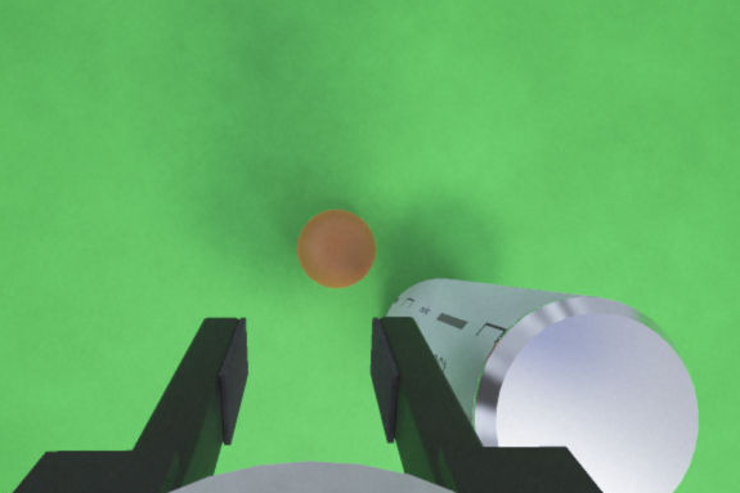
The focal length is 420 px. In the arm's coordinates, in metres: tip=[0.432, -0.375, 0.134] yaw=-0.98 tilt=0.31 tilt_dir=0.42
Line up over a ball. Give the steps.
Ball: at (336, 249)
Spot straight below the gripper: (299, 307)
Offset right in the picture ≈ 0.016 m
Offset up in the picture ≈ 0.030 m
Picture right, in the arm's axes = (cos(yaw), sin(yaw)) = (cos(-0.98), sin(-0.98)) = (0.557, -0.830)
Picture up, in the arm's axes = (-sin(yaw), cos(yaw)) = (0.830, 0.557)
Move = offset right × picture right + offset up × picture up = 0.016 × (0.557, -0.830) + 0.030 × (0.830, 0.557) = (0.034, 0.003) m
New position = tip + move = (0.432, -0.375) + (0.034, 0.003) = (0.466, -0.372) m
Distance to move = √(0.034² + 0.003²) = 0.034 m
Already lined up (within 0.02 m)? 0.034 ≥ 0.02, so no
